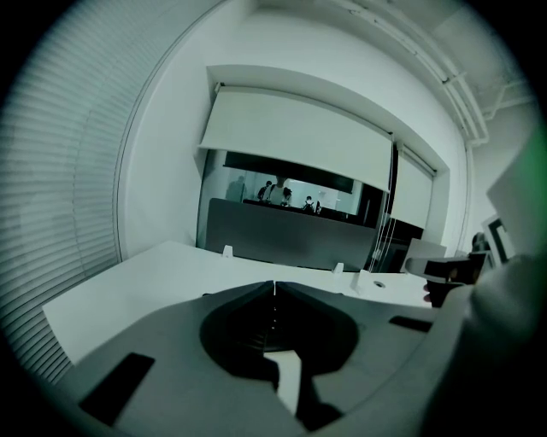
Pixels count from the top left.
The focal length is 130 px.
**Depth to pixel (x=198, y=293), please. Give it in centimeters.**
31.1

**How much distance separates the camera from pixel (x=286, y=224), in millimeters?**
536

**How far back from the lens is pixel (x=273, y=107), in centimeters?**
63.3

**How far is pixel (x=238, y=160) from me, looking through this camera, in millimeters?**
1102

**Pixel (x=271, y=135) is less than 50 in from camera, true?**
Yep.

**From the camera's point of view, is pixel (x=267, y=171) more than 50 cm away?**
Yep.

